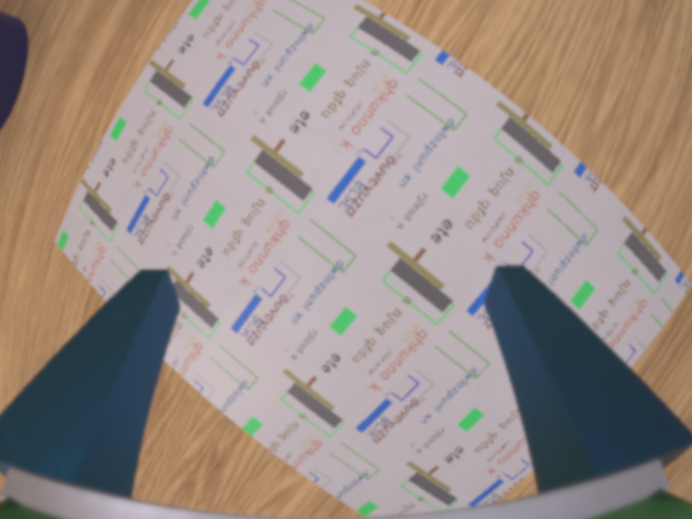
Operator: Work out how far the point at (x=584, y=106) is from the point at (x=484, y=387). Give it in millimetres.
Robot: 139 mm.
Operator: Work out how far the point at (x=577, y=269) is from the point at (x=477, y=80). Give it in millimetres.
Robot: 96 mm.
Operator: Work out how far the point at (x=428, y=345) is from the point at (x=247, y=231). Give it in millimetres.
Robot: 99 mm.
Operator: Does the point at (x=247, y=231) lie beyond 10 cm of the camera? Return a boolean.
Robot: True
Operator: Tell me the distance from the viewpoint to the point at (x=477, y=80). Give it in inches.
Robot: 6.2 in.
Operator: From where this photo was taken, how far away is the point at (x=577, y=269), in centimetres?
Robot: 16.2 cm.
